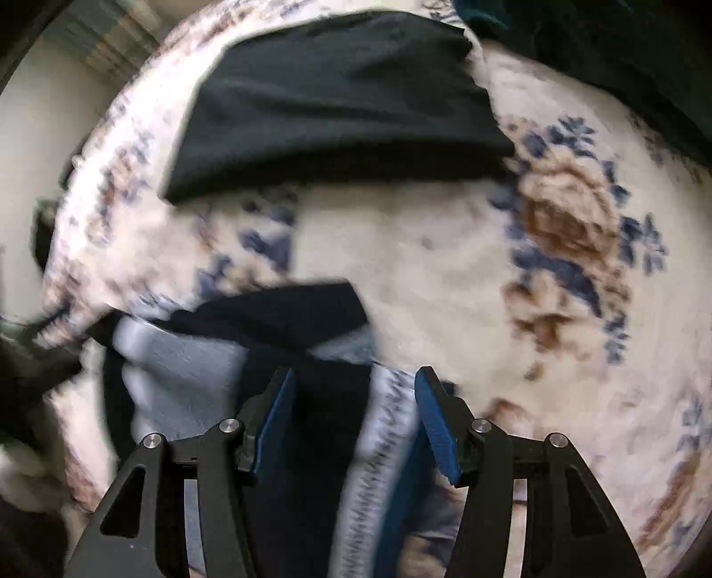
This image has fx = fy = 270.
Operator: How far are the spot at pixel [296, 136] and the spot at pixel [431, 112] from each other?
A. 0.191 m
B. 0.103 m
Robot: B
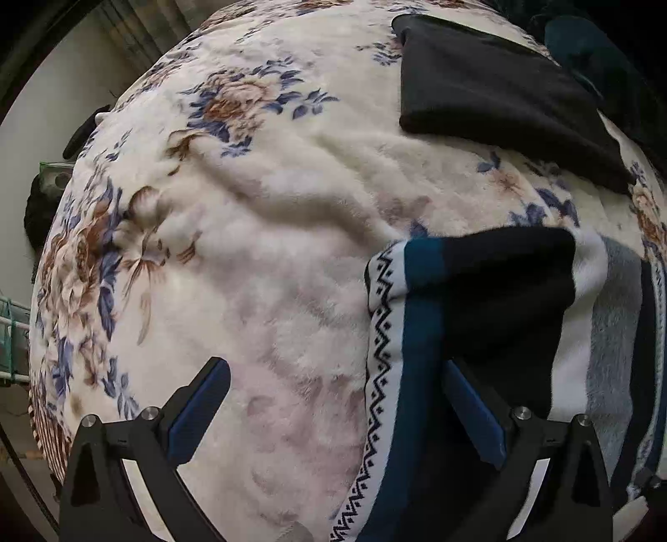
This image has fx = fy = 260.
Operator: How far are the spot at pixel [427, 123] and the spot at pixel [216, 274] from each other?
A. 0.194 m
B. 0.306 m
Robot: A
